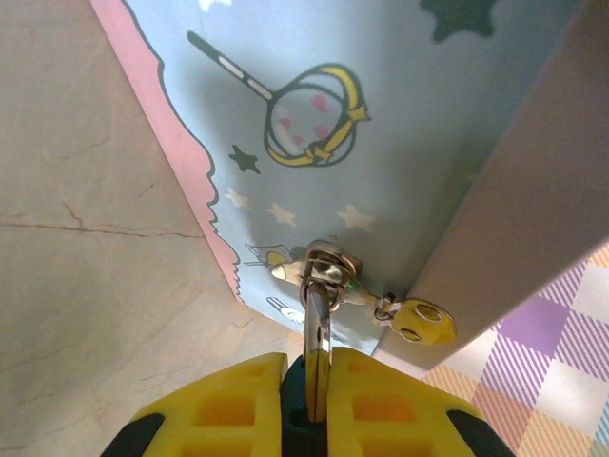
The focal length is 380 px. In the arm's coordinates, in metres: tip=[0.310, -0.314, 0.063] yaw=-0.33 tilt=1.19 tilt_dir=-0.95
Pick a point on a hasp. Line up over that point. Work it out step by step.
Hasp: at (329, 266)
Spot straight below the gripper: (158, 297)
Error right in the picture ≈ 0.016 m
Error up in the picture ≈ 0.028 m
Picture right, in the arm's axes = (cos(yaw), sin(yaw)) = (cos(-0.33), sin(-0.33)) = (0.946, -0.324)
Picture up, in the arm's axes = (-sin(yaw), cos(yaw)) = (0.324, 0.946)
Move = error right * picture right + error up * picture up = 0.016 * (0.946, -0.324) + 0.028 * (0.324, 0.946) = (0.024, 0.021) m
New position = tip + move = (0.310, -0.314) + (0.024, 0.021) = (0.334, -0.293) m
Distance to move = sqrt(0.024^2 + 0.021^2) = 0.032 m
Lined up before the move (within 0.02 m)? 0.032 >= 0.02, so no
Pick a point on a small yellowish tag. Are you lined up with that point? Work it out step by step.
Small yellowish tag: at (424, 322)
Spot straight below the gripper: (158, 297)
Error right in the picture ≈ 0.016 m
Error up in the picture ≈ 0.021 m (measured in the arm's xy plane; from this camera angle, the point appears below the landing spot)
Picture right, in the arm's axes = (cos(yaw), sin(yaw)) = (cos(-0.33), sin(-0.33)) = (0.946, -0.324)
Picture up, in the arm's axes = (-sin(yaw), cos(yaw)) = (0.324, 0.946)
Move = error right * picture right + error up * picture up = 0.016 * (0.946, -0.324) + 0.021 * (0.324, 0.946) = (0.022, 0.015) m
New position = tip + move = (0.310, -0.314) + (0.022, 0.015) = (0.332, -0.299) m
Distance to move = sqrt(0.022^2 + 0.015^2) = 0.027 m
Lined up (within 0.02 m)? 0.027 >= 0.02, so no
